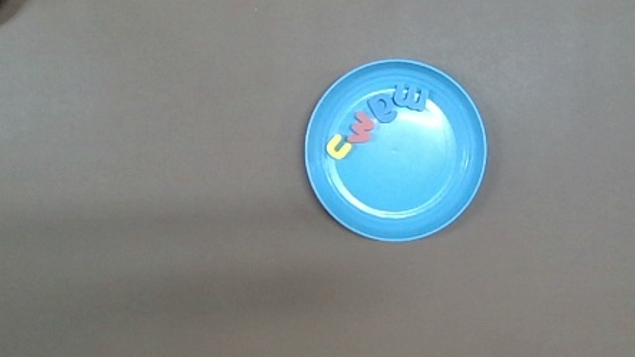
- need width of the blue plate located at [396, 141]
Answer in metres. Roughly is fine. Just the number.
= 0.20
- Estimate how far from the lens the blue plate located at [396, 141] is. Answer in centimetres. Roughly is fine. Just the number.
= 62
